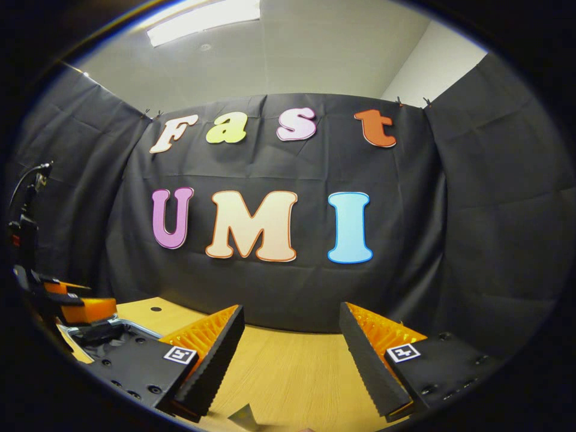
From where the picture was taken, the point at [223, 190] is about seven hundred eighty millimetres away.
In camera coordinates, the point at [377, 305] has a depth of six hundred twenty-two millimetres.
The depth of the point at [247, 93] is one thousand nine hundred seventy-six millimetres.
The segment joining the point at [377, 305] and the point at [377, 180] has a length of five hundred seventy-two millimetres.
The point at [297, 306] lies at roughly six hundred fifty-four millimetres from the camera.
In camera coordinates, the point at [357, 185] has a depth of seven hundred twenty-nine millimetres.
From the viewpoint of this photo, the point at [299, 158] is seven hundred ninety-five millimetres away.
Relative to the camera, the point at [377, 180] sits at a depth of seven hundred twenty-two millimetres.
